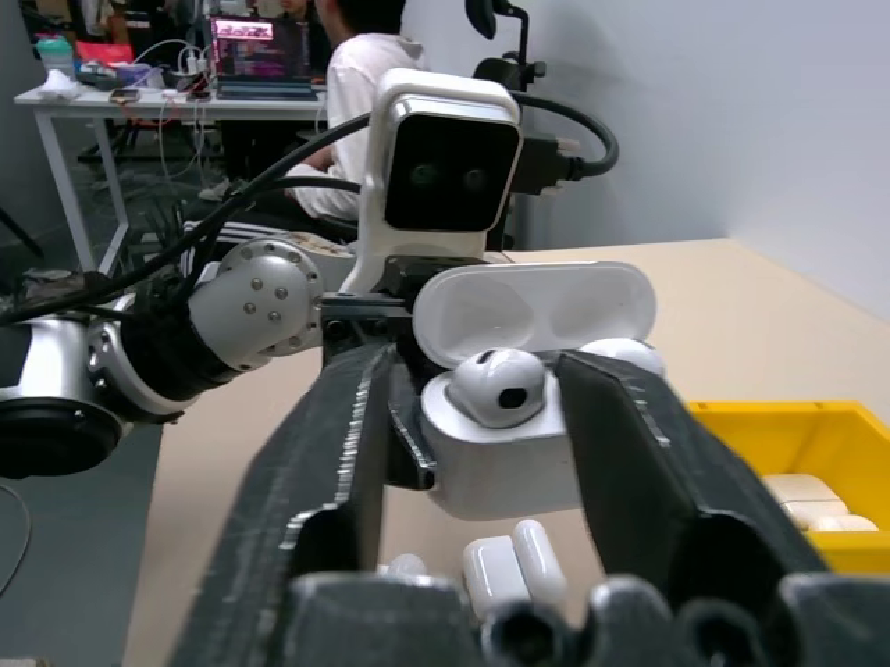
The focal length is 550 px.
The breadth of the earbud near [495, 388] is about 2.0 centimetres.
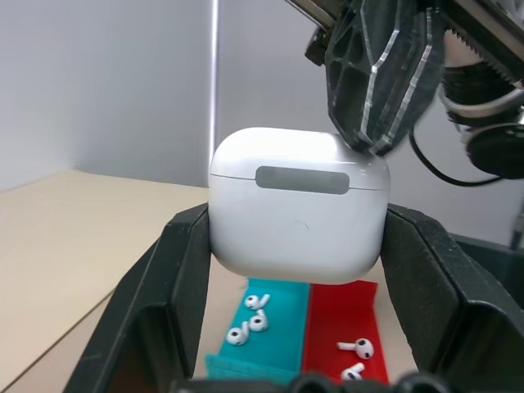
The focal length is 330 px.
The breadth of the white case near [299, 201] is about 4.9 centimetres.
